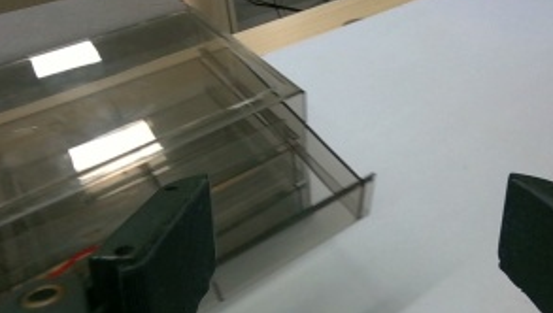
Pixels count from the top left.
Q1. When you look at this photo, can you tell me which of the two, the point at (467, 306) or the point at (33, 34), is positioned farther away from the camera that took it?
(1) the point at (33, 34)
(2) the point at (467, 306)
A1. 1

Q2. When you look at this photo, can you tell me which of the two, the point at (438, 76) or the point at (127, 42), is positioned farther away from the camera that took it?
(1) the point at (438, 76)
(2) the point at (127, 42)
A2. 1

Q3. When you look at this photo, can you tell me which of the two, the point at (406, 234) or the point at (221, 123), is positioned farther away from the camera that took it?
(1) the point at (406, 234)
(2) the point at (221, 123)
A3. 1

Q4. Say the depth of the point at (17, 249).
(1) 18.3 cm
(2) 9.9 cm
A4. 1

Q5. how far apart the point at (438, 76) and the point at (467, 306)
(1) 24.6 cm
(2) 47.4 cm
A5. 1

Q6. How far off is the point at (127, 42) from the point at (406, 234)?
(1) 5.7 cm
(2) 22.4 cm
(3) 11.3 cm
A6. 2

